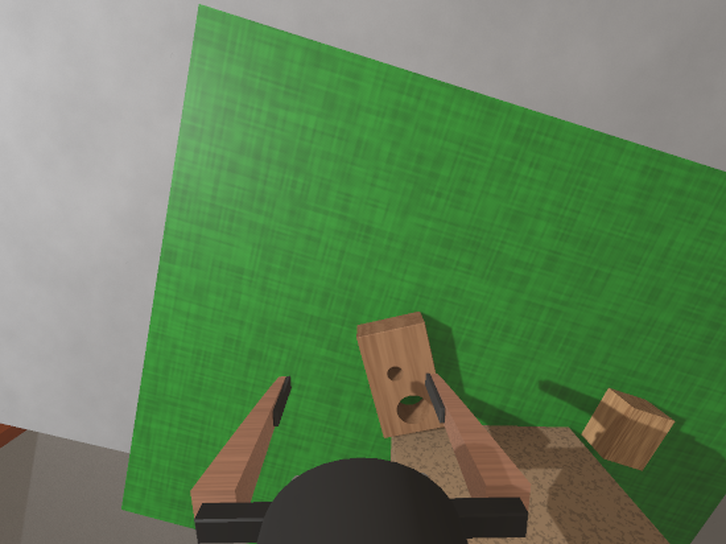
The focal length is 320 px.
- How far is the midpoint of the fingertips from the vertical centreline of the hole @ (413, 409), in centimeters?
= 8
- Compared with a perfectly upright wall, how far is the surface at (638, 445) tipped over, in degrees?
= 90
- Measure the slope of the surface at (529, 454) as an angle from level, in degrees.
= 90
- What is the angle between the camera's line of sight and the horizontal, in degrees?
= 76
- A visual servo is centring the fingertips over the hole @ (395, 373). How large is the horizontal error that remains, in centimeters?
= 5
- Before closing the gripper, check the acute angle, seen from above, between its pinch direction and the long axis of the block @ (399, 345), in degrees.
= 77
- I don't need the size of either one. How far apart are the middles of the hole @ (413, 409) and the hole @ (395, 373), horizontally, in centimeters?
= 3
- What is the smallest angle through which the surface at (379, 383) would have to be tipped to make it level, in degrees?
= 0
